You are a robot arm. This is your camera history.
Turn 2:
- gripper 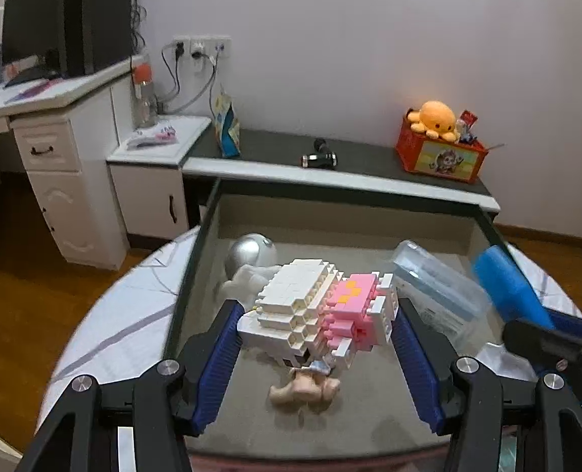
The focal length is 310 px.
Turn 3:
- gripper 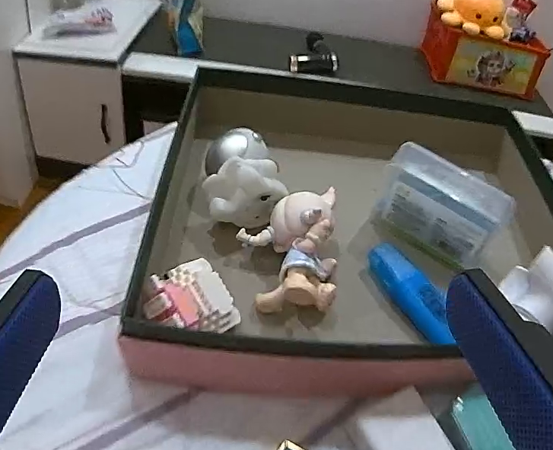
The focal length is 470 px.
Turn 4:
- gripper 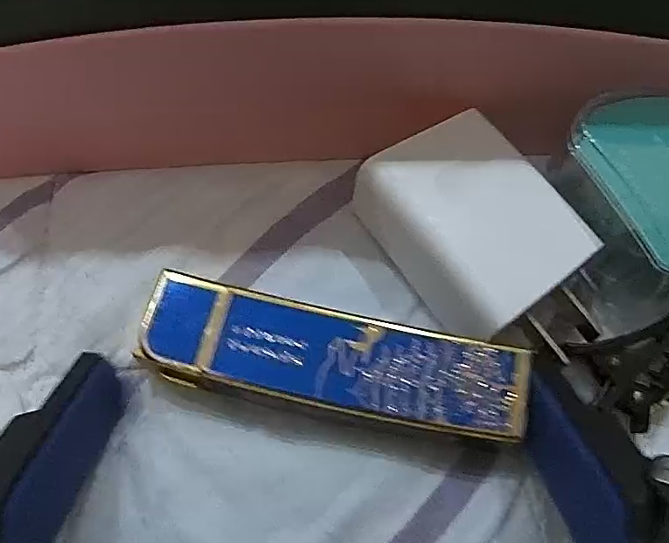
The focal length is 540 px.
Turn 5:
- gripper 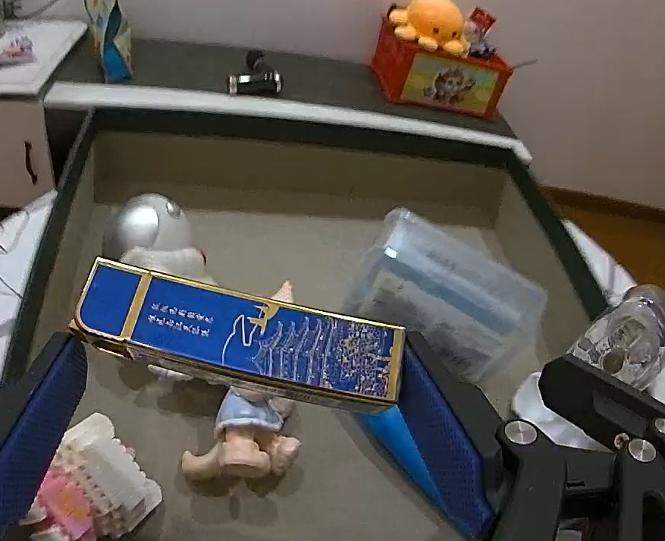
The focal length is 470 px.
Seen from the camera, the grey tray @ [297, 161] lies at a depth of 0.28 m.
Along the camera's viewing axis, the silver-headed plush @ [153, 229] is 0.19 m out.
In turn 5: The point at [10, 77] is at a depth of 0.77 m.
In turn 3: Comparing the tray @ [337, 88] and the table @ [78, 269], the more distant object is the tray.
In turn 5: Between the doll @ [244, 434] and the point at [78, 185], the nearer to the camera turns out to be the doll @ [244, 434].
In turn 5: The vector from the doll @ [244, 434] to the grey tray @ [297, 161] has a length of 0.18 m.
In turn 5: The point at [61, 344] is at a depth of 0.09 m.
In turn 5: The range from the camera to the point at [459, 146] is 0.30 m.
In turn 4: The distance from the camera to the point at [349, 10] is 0.10 m.
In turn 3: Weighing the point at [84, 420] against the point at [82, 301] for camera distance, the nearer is the point at [84, 420].
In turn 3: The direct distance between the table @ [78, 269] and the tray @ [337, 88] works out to 0.24 m.
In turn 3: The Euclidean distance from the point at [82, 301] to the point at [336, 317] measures 0.15 m.
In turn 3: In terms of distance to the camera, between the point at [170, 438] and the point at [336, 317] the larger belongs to the point at [336, 317].
